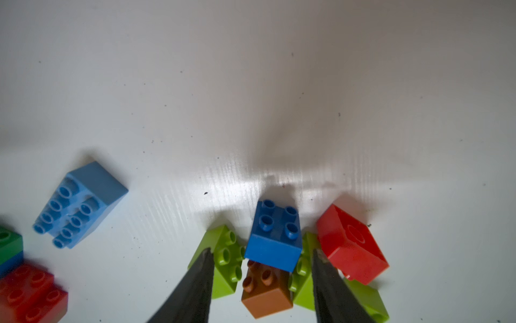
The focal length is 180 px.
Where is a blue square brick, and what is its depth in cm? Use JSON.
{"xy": [275, 245], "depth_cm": 10.7}
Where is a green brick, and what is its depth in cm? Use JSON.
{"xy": [300, 280], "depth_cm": 12.1}
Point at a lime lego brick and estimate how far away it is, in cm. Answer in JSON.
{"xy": [366, 294], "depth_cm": 14.3}
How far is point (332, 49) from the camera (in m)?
0.10
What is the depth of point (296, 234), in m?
0.11
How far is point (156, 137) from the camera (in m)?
0.12
